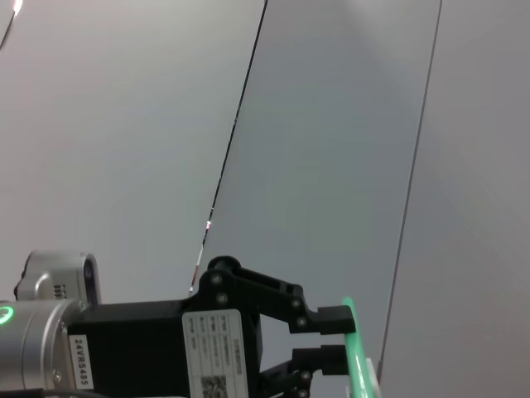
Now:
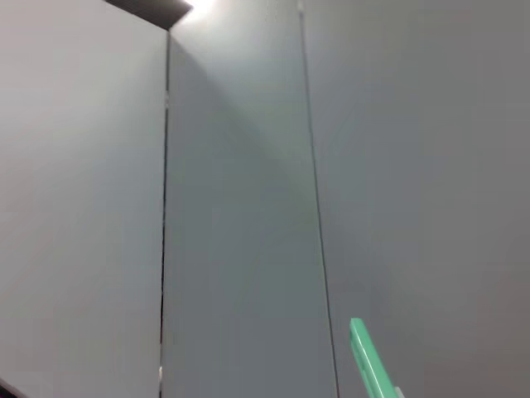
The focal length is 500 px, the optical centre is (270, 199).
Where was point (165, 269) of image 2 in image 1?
[229, 155]
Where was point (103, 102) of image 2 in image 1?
out of view
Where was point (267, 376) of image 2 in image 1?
[313, 282]
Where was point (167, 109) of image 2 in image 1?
out of view
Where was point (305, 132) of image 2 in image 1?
[428, 47]
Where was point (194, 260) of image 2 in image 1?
[262, 154]
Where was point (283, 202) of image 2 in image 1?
[380, 117]
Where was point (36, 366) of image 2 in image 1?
[90, 206]
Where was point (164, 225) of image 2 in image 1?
[238, 111]
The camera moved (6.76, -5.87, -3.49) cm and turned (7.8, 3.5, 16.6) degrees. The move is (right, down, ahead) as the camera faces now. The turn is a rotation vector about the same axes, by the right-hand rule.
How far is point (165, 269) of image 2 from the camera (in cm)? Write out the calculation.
Same point in image 1: (229, 155)
Lens distortion: small
Corrected for the turn = (229, 155) rotated by (-7.8, -3.5, -16.6) degrees = (197, 240)
Disparity in x = 197 - 165 = 32 px
Pixels from centre = 197 - 270 = -73 px
Depth = (focal length · move right - pixels from centre · move ahead) / disparity = (500 · 6.76 - (-73) · (-3.49)) / 32 = (3380 - 254.77) / 32 = 3125.23 / 32 = 97.7 cm
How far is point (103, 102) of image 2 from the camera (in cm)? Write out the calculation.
Same point in image 1: out of view, so can't triangulate
Depth by eye ≈ 102.1 cm
